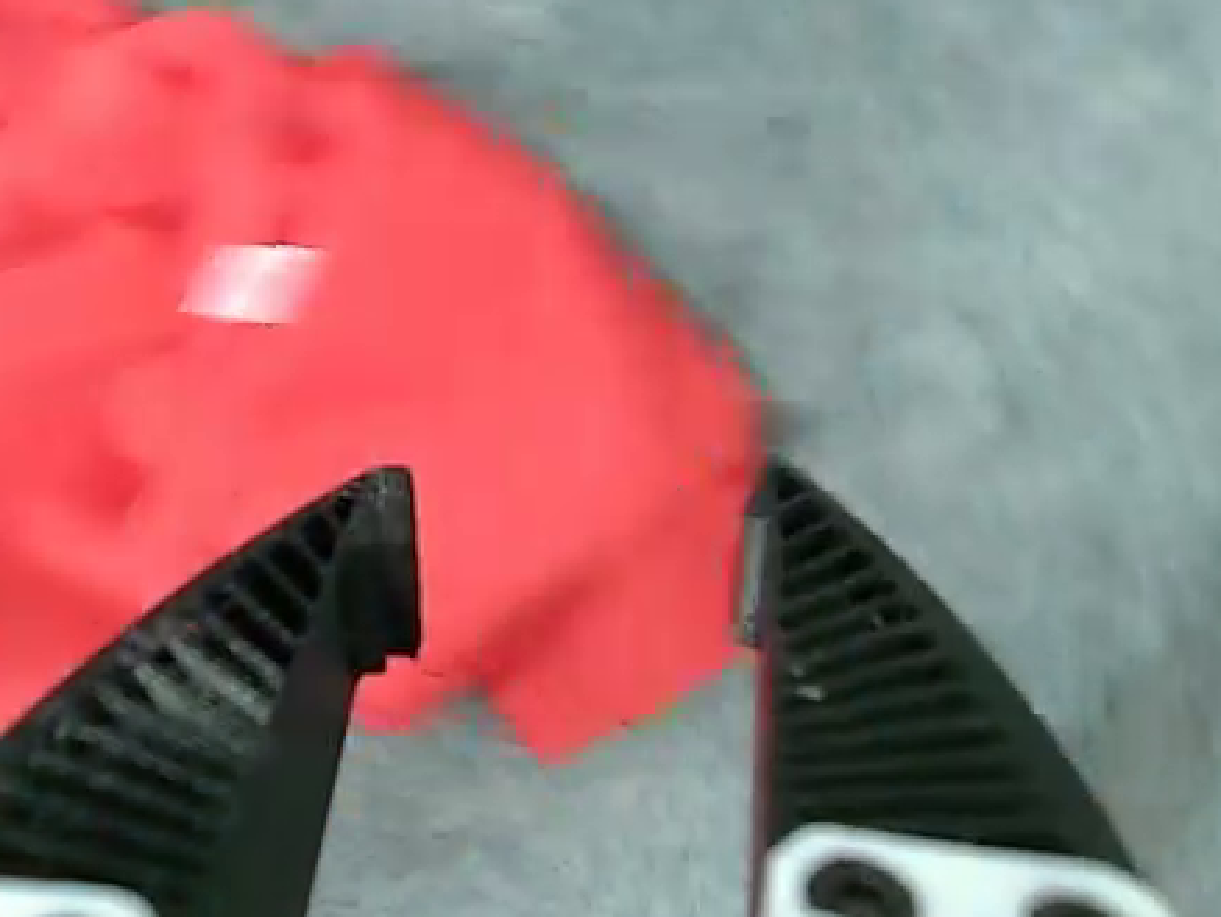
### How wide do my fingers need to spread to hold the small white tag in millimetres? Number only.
16

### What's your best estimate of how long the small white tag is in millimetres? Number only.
25

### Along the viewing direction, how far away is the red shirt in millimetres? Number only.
263

